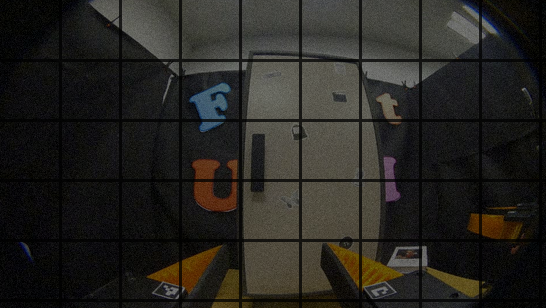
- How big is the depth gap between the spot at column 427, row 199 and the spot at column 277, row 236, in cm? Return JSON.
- {"answer_cm": 41.5}
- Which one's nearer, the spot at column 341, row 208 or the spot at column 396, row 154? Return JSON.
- {"answer": "spot at column 341, row 208"}
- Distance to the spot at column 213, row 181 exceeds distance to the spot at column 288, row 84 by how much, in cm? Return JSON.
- {"answer_cm": 36.7}
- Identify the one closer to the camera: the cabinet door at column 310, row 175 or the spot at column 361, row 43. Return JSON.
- {"answer": "cabinet door at column 310, row 175"}
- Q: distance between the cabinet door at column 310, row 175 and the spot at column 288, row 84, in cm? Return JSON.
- {"answer_cm": 29.6}
